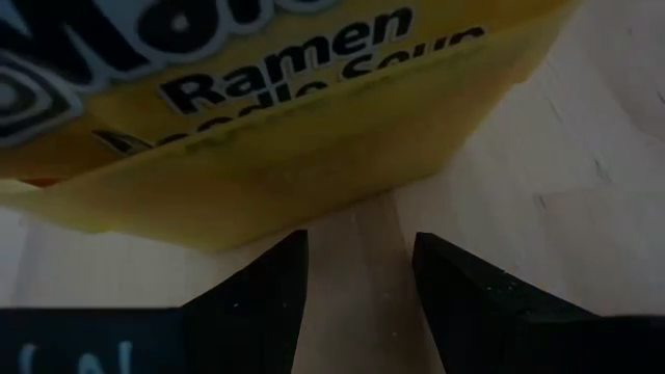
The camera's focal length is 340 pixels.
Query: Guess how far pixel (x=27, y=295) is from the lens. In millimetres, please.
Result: 114 millimeters
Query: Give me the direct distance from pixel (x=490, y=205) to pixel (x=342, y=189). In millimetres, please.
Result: 52 millimeters
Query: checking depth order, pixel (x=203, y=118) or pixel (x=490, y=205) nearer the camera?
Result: Pixel (x=203, y=118)
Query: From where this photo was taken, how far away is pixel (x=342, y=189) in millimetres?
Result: 105 millimeters
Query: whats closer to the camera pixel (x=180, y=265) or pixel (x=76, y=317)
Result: Pixel (x=76, y=317)
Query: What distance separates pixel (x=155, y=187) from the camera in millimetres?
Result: 67 millimeters
